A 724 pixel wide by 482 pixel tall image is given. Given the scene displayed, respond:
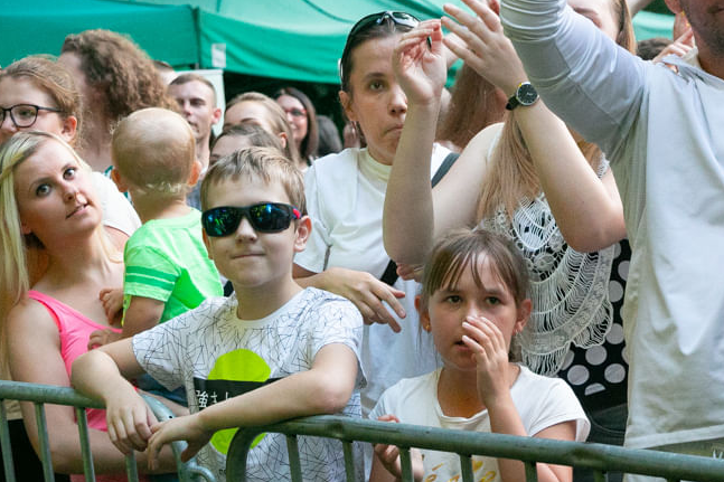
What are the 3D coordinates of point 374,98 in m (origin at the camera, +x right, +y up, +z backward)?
(0.04, 0.42, -3.25)

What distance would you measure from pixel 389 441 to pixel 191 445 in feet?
1.89

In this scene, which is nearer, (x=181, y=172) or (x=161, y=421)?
(x=161, y=421)

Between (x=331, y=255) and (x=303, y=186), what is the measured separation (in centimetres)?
23

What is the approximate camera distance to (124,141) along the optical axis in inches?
142

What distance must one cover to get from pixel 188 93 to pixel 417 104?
332 centimetres

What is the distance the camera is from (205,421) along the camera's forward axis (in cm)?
252

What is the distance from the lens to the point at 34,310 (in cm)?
327

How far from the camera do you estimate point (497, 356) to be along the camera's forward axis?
2.51m

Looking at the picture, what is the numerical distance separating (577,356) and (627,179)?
645 millimetres

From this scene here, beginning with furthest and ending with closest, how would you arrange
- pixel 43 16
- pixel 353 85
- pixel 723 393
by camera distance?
1. pixel 43 16
2. pixel 353 85
3. pixel 723 393

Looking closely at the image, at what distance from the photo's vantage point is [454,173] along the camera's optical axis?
3.10 m

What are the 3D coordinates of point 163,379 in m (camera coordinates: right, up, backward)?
(-0.53, -0.37, -2.91)

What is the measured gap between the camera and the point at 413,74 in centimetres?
282

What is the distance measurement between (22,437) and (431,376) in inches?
57.5

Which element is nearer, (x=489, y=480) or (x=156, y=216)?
(x=489, y=480)

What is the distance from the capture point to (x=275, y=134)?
5572 mm

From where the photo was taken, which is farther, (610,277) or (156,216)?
(156,216)

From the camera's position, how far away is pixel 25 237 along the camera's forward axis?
136 inches

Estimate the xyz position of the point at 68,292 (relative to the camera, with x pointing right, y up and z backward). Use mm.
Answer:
(-918, -161, -3418)

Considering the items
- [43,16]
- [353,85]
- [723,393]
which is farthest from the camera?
[43,16]

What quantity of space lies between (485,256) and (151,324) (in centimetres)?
99

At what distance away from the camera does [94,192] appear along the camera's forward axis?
139 inches
